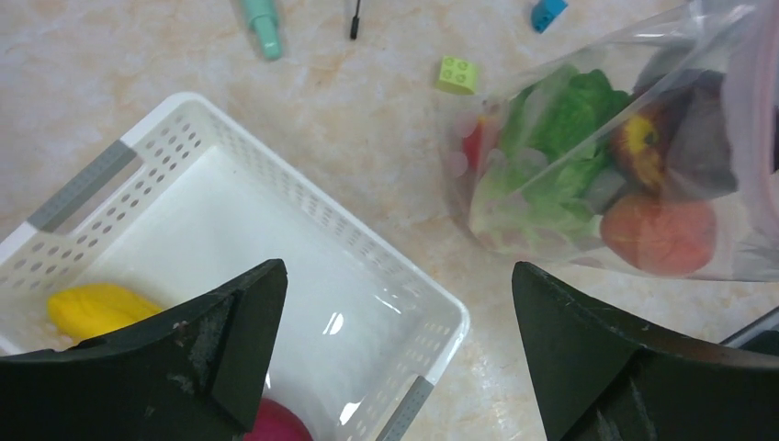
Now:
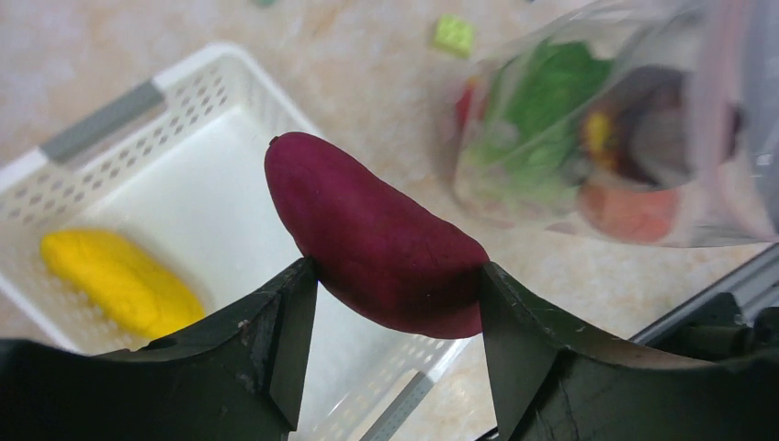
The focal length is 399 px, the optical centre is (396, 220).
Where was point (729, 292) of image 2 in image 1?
[775, 330]
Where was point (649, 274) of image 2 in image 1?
[678, 311]
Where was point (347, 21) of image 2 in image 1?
[351, 68]
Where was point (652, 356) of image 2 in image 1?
on the gripper
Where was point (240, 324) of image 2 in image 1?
on the gripper
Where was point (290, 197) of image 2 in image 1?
moved
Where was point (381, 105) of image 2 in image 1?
[385, 147]
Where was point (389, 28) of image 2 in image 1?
[392, 72]
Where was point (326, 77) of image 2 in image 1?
[330, 124]
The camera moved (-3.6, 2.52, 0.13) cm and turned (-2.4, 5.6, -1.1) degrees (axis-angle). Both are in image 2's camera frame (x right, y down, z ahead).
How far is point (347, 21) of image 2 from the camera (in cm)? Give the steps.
Match in image 1: (351, 68)
Lens distortion: small
Without the rotation = (351, 68) rotated by (2.4, -5.6, 1.1) degrees = (313, 45)
Disparity in x = 313 − 347 = -34 px
Pixels from centre = 313 − 396 = -83 px
Depth = (focal length × move right − pixels from centre × move ahead) / disparity = (399 × (-3.6) − (-83) × 0.13) / (-34) = (-1436.4 − (-10.79)) / (-34) = -1425.61 / (-34) = 41.9 cm
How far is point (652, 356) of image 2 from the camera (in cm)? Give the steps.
Match in image 1: it moves with the camera, so can't triangulate
Depth by eye ≈ 6.4 cm
